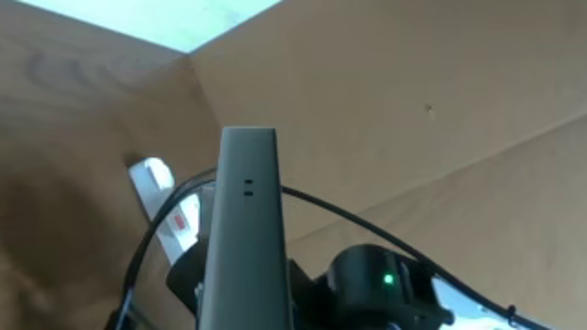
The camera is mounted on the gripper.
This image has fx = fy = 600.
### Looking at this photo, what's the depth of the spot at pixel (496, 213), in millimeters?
1045 millimeters

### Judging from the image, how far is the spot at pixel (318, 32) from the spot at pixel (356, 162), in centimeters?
25.0 centimeters

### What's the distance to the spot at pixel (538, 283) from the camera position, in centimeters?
103.4 centimeters

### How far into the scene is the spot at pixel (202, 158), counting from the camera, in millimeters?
1002 millimeters

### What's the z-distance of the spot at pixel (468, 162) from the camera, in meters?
1.052 meters

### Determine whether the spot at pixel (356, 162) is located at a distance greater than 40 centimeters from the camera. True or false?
true

